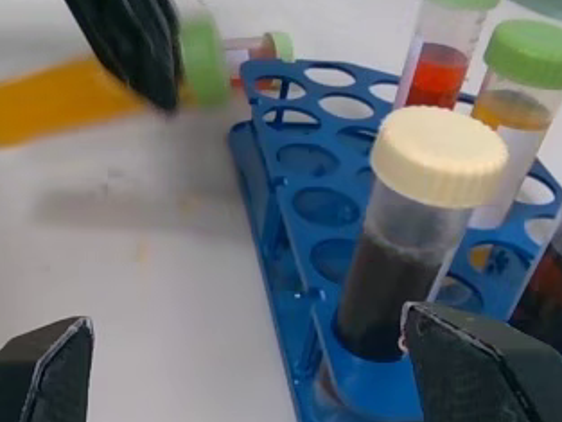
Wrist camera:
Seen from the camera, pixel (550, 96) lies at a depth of 9.5 in.
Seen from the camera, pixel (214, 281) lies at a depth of 12.4 in.
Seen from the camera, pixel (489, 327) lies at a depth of 3.5 in.
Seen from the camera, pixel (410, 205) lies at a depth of 6.7 in.
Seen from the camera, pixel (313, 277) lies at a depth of 9.2 in.
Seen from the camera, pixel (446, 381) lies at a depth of 3.5 in.
